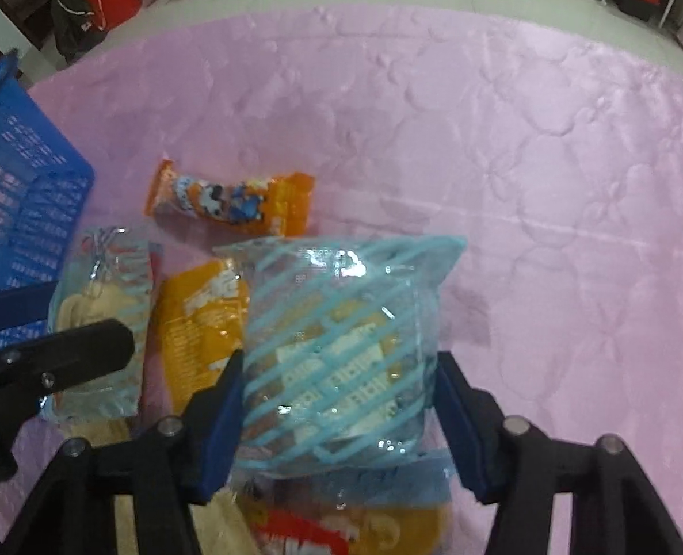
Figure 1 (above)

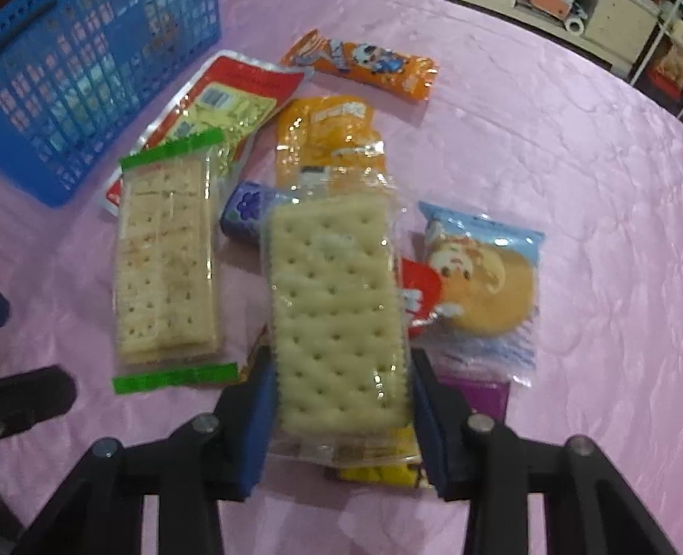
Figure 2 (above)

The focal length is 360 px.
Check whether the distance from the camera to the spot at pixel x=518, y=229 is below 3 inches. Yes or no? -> no
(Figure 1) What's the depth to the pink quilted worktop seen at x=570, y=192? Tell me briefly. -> Approximately 6.3 inches.
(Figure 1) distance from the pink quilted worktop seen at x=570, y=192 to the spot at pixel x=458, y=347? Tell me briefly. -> Roughly 4.2 inches.
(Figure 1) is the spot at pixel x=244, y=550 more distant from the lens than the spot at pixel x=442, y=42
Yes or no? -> no
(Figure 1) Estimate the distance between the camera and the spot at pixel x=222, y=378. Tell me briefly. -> About 3.7 inches from the camera.
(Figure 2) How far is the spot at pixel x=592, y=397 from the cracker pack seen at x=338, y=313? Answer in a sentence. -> It's about 5.5 inches.
